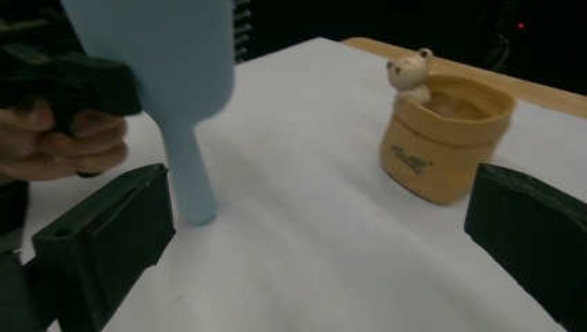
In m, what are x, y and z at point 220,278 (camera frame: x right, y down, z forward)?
(-0.049, 0.077, 0.204)

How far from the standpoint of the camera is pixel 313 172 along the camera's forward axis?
0.279m

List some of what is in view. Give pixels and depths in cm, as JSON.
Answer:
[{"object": "hairbrush", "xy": [166, 71], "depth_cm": 13.5}, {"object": "cup", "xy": [445, 139], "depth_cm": 19.8}]

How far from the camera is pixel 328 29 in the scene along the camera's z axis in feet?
4.418

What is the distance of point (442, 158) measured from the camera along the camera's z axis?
0.682ft

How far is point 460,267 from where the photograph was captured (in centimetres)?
19.3

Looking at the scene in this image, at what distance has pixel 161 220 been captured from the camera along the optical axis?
81 millimetres

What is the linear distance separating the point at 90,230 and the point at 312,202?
7.91 inches

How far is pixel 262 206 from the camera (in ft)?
0.828

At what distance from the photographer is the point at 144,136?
1.187ft

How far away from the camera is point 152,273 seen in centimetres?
21.3

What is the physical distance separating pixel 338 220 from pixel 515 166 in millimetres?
166

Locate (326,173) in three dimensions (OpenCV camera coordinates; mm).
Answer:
(30, 7, 276)

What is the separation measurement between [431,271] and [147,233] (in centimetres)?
17.9

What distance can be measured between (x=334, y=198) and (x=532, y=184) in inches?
7.09

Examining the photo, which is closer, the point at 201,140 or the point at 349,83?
the point at 201,140

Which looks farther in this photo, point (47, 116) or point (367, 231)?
point (367, 231)

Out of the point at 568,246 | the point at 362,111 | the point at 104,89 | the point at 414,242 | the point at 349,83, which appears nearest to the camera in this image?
the point at 568,246
